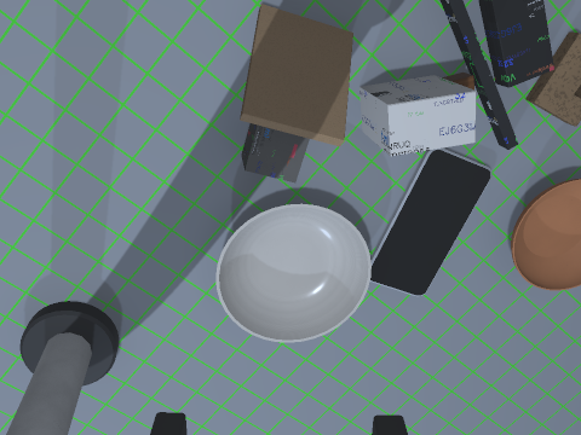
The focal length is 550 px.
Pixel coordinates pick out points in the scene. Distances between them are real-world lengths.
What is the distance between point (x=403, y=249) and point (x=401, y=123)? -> About 17 cm.
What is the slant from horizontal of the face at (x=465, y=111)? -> About 0 deg.
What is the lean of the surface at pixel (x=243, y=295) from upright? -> About 51 deg.
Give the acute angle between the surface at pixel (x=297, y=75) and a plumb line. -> About 46 deg.
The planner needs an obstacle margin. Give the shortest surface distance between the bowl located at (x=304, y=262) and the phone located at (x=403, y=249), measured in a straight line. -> About 2 cm.
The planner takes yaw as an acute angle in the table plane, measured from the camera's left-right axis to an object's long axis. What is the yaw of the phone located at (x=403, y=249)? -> About 67 deg.
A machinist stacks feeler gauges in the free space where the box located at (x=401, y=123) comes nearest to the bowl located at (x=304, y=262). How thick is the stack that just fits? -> About 7 cm.
